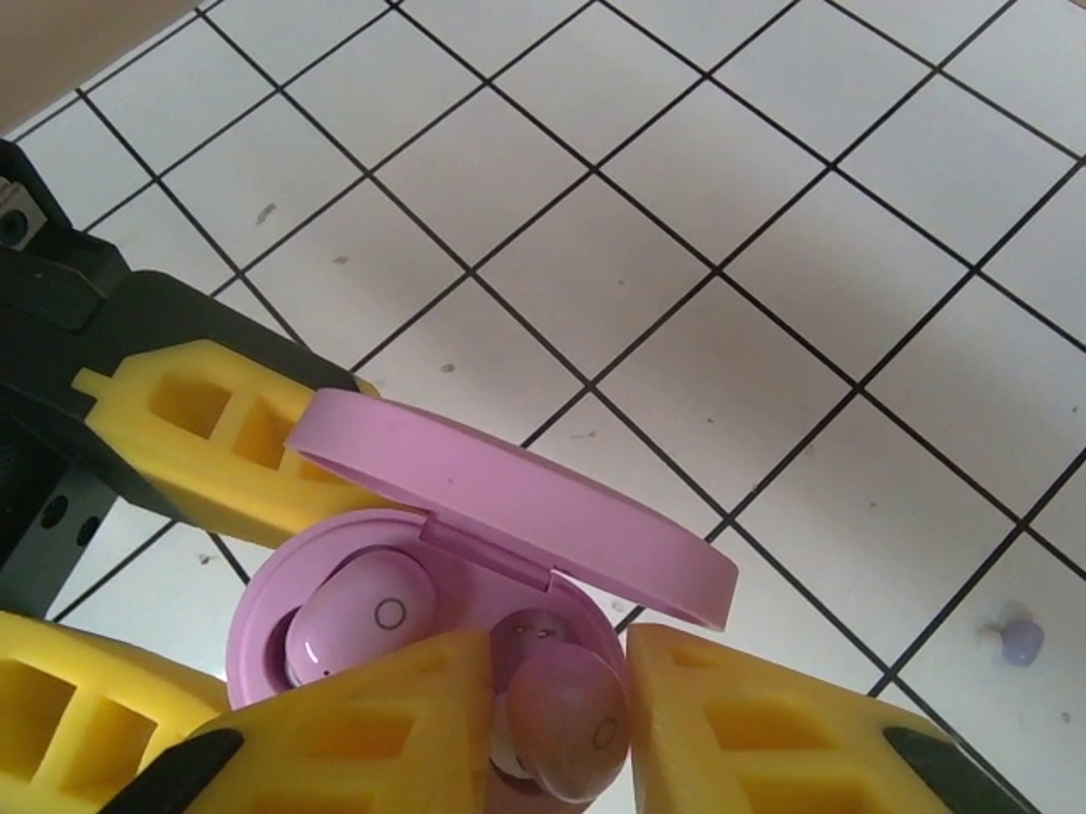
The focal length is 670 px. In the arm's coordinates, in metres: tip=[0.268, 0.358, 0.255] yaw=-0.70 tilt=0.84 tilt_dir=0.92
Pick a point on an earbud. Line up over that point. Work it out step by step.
Earbud: pixel (375, 606)
Spot straight below the gripper: (557, 661)
Error right in the image ≈ -0.023 m
Error up in the image ≈ 0.008 m
Image right, in the arm's axes = (cos(yaw), sin(yaw)) = (cos(-0.70), sin(-0.70)) = (0.765, -0.644)
Image up, in the arm's axes = (-sin(yaw), cos(yaw)) = (0.644, 0.765)
Move = error right · image right + error up · image up = -0.023 · (0.765, -0.644) + 0.008 · (0.644, 0.765) = (-0.012, 0.021) m
Goal = tip + move = (0.268, 0.358) + (-0.012, 0.021) = (0.256, 0.379) m
Distance to move = √((-0.012)² + 0.021²) = 0.024 m
Lined up already (within 0.02 m)? 0.024 ≥ 0.02, so no
